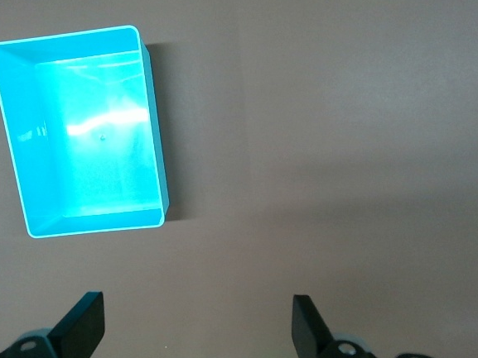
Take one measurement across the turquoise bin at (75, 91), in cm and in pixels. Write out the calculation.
Actual size ≈ 32.6 cm
Opposite edges: (66, 34), (92, 231)
Size in pixels = sqrt((92 - 66)^2 + (231 - 34)^2) = 199 px
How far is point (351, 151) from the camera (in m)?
0.608
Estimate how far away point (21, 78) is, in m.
0.564
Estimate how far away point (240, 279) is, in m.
0.660
